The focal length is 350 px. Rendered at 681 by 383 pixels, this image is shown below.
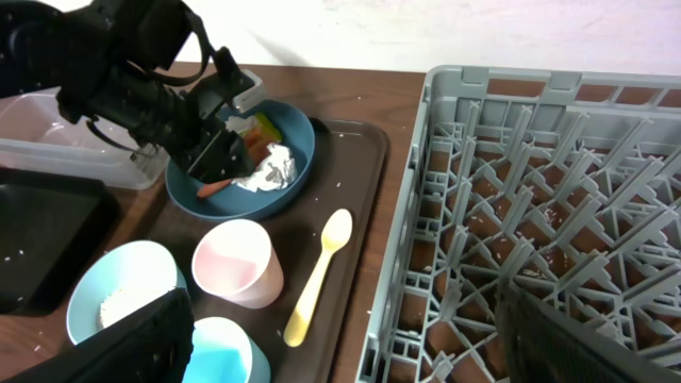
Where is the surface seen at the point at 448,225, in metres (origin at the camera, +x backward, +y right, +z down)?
(-0.383, 0.123, 0.039)

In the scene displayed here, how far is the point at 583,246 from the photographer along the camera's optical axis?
35.5 cm

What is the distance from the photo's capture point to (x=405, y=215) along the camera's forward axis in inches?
12.46

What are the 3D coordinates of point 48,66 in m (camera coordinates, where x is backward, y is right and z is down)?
(-0.239, -0.202, -0.086)

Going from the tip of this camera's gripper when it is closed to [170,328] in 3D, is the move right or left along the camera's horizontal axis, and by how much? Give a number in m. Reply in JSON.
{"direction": "left", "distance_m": 0.041}

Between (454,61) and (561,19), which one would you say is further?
(454,61)

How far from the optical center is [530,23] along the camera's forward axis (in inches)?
17.91

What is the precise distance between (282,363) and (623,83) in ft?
1.488

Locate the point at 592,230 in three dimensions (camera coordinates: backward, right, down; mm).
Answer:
(-361, 269, 43)

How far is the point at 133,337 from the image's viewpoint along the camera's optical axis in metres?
0.069

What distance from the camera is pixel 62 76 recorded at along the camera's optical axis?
24.9cm

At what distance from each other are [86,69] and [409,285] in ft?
1.133

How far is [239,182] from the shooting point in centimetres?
45.2

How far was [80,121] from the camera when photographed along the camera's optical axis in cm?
62.2

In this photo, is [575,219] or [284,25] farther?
[284,25]

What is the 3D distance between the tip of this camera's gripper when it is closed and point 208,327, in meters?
0.236

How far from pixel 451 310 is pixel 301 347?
0.152 m

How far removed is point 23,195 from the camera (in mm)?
535

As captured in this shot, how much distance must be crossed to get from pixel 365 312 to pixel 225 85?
280 millimetres

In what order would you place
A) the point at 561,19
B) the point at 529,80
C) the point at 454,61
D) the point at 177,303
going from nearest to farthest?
1. the point at 177,303
2. the point at 529,80
3. the point at 561,19
4. the point at 454,61

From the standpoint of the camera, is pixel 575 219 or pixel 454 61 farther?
pixel 454 61

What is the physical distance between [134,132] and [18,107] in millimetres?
441

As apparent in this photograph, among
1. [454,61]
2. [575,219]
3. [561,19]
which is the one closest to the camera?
[575,219]

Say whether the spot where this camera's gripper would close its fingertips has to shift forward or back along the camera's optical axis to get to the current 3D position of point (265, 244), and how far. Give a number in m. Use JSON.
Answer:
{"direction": "forward", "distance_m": 0.234}

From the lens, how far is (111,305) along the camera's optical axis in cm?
39.0

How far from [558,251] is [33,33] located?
48.0cm

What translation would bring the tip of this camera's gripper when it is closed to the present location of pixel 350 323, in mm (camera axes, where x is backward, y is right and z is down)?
(-257, 14, 102)
